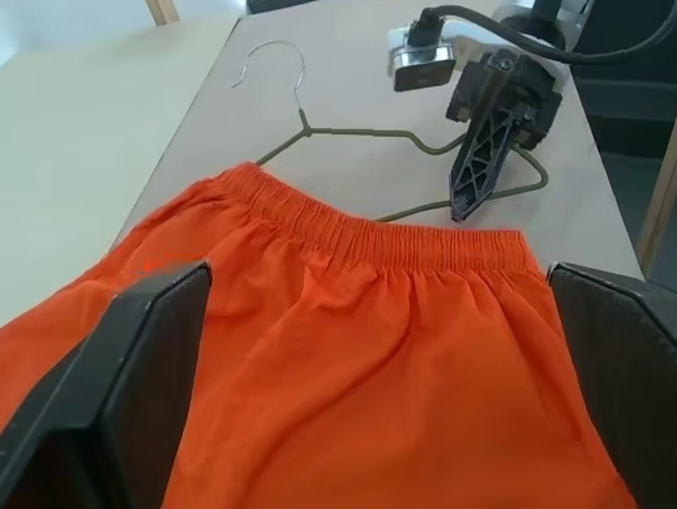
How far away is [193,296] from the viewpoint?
92 millimetres

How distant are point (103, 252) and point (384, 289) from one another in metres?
0.268

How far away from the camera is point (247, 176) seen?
0.412 m

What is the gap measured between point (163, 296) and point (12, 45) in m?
1.063

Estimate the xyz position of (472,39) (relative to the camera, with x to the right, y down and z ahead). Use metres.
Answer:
(0.087, -0.139, 0.329)

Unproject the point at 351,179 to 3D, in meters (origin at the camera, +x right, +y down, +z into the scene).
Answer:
(0.011, -0.065, 0.443)

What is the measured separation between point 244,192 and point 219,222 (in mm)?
32

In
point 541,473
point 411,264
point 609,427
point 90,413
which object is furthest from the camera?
point 411,264

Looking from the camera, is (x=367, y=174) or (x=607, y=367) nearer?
(x=607, y=367)

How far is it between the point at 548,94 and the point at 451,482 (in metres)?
0.240

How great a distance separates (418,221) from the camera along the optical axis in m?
0.391

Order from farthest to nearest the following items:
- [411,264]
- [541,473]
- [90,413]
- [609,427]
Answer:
[411,264], [541,473], [609,427], [90,413]

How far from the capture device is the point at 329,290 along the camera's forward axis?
1.107ft

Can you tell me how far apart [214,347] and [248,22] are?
57.9cm

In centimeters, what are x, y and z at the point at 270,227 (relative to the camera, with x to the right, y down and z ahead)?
(-5.1, -2.0, 38.3)

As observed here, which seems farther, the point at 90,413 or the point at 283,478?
the point at 283,478

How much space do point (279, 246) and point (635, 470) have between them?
30.8 cm

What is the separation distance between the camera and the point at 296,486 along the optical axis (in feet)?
0.855

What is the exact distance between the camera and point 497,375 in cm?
27.5

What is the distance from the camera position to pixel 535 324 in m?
0.291

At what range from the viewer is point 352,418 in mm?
280

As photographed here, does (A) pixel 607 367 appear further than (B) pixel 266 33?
No

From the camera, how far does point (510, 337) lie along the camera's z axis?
0.289 m
